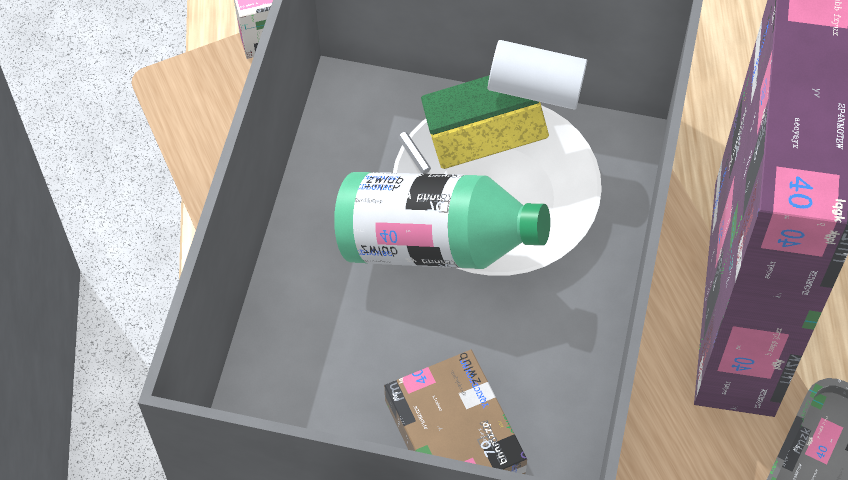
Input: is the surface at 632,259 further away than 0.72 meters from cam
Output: Yep.
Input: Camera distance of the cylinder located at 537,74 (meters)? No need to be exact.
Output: 1.2
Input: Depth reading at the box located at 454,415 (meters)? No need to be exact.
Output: 1.2
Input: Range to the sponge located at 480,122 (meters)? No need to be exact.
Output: 1.3
